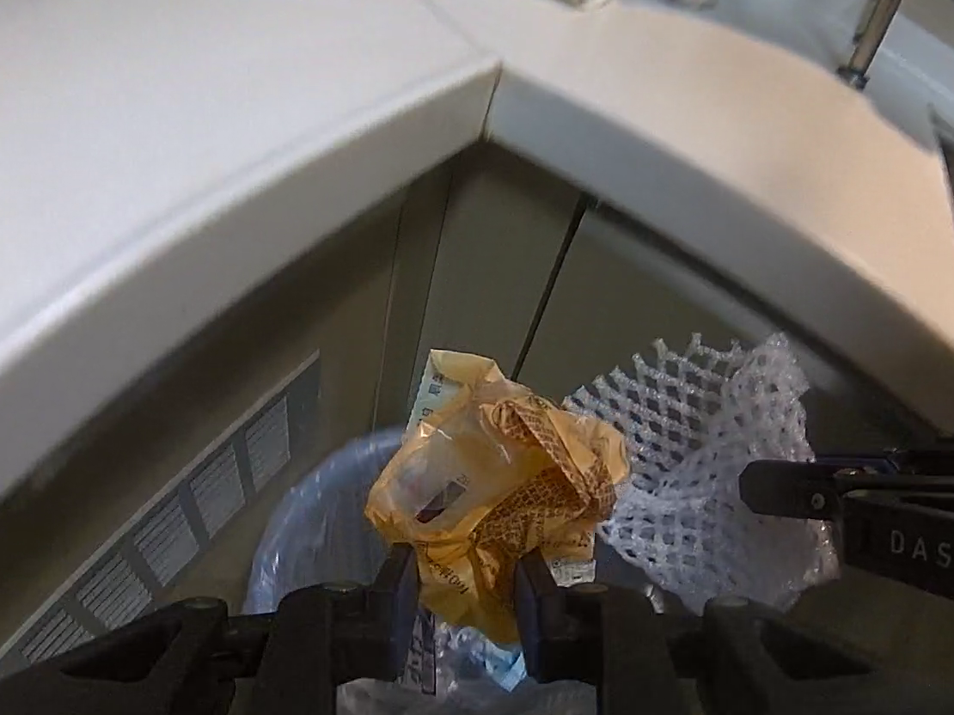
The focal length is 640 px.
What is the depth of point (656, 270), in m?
0.292
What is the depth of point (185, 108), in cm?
18.8
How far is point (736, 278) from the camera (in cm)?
24.6
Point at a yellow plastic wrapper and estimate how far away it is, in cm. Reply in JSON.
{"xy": [496, 473], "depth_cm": 15.9}
